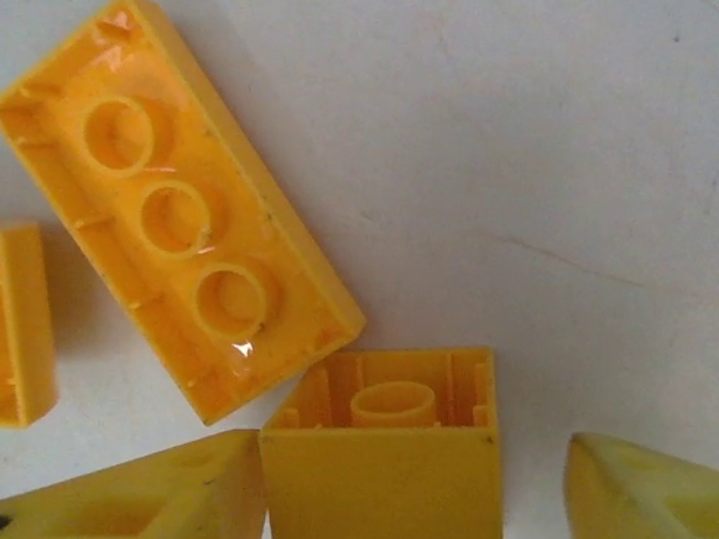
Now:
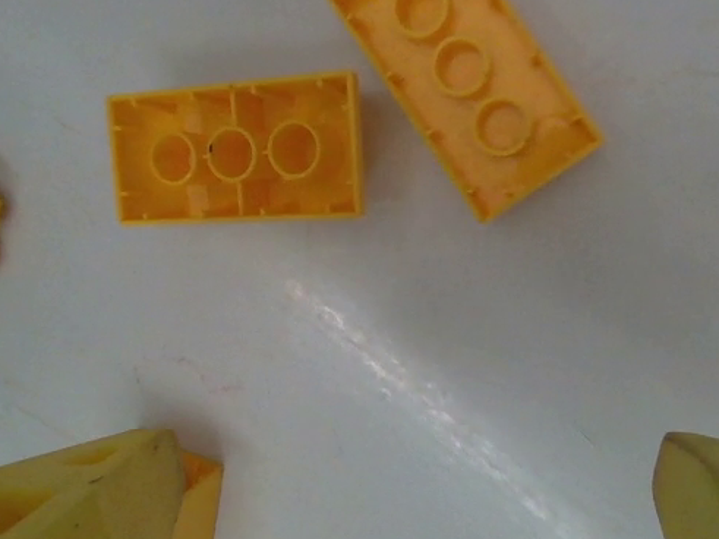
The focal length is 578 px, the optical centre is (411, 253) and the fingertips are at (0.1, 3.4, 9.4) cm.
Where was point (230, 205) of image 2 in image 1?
out of view
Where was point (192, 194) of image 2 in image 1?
out of view
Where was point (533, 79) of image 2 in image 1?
[269, 245]
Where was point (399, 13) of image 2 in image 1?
[90, 139]
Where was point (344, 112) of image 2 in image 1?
out of view
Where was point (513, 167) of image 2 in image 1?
[245, 353]
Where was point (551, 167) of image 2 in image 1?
[290, 363]
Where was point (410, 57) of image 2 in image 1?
[110, 198]
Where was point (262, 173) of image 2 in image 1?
out of view
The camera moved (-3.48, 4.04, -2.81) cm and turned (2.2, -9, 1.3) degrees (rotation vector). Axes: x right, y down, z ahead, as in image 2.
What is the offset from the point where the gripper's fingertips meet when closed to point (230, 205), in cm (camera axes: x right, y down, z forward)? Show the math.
In image 1: out of view, so can't triangulate
Estimated depth ≈ 13.7 cm
Right of the camera = (x - centre x) * depth / focal length = (230 - 411) * 13.7 / 578 = -4.3 cm
Down from the camera = (y - centre y) * depth / focal length = (205 - 253) * 13.7 / 578 = -1.1 cm
From the fingertips = (right, down, depth) - fingertips = (-4.3, -1.1, 13.7) - (0.1, 3.4, 9.4) = (-4.4, -4.5, 4.3) cm
Is that point where the fingertips would close? no
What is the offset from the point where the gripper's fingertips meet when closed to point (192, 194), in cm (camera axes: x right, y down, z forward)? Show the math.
In image 1: out of view, so can't triangulate
Estimated depth ≈ 13.8 cm
Right of the camera = (x - centre x) * depth / focal length = (192 - 411) * 13.8 / 578 = -5.2 cm
Down from the camera = (y - centre y) * depth / focal length = (194 - 253) * 13.8 / 578 = -1.4 cm
From the fingertips = (right, down, depth) - fingertips = (-5.2, -1.4, 13.8) - (0.1, 3.4, 9.4) = (-5.3, -4.8, 4.4) cm
Is that point where the fingertips would close? no
